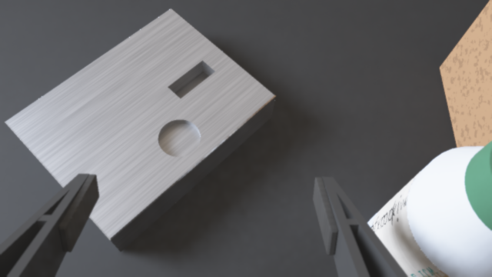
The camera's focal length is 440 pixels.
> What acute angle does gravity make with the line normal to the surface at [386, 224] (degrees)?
Roughly 90°
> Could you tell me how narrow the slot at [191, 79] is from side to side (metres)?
Roughly 0.01 m
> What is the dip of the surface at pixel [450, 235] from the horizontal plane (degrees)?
Roughly 65°
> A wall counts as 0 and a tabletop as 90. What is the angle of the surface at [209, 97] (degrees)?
Roughly 90°
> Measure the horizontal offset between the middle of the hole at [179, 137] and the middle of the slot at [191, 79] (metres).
Roughly 0.03 m
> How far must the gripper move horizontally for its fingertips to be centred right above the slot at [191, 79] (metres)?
Roughly 0.07 m
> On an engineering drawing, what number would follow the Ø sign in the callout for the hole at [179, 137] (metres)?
Roughly 0.02 m
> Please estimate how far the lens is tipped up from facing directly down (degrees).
Roughly 27°
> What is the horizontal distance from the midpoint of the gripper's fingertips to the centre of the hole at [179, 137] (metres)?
Roughly 0.04 m
